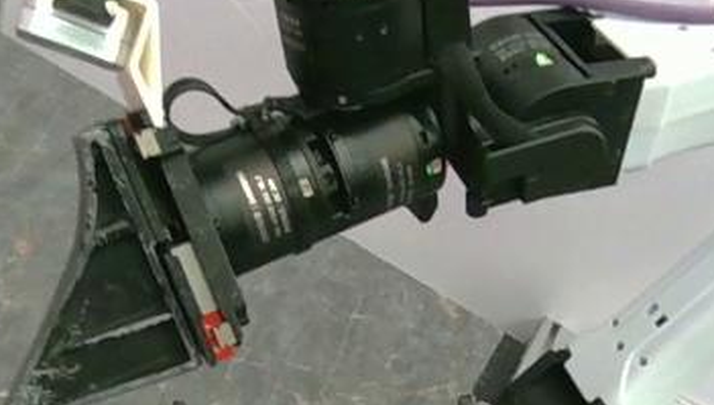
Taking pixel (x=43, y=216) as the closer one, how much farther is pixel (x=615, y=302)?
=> ~12.0 cm
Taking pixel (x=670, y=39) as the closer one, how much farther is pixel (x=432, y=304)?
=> ~45.7 cm
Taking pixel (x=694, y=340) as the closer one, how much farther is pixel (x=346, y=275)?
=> ~31.7 cm
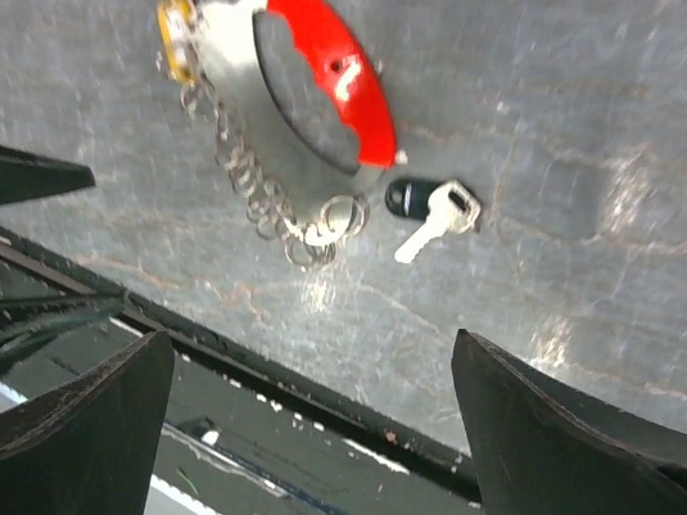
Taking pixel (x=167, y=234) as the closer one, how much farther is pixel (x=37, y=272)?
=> ~5.9 cm
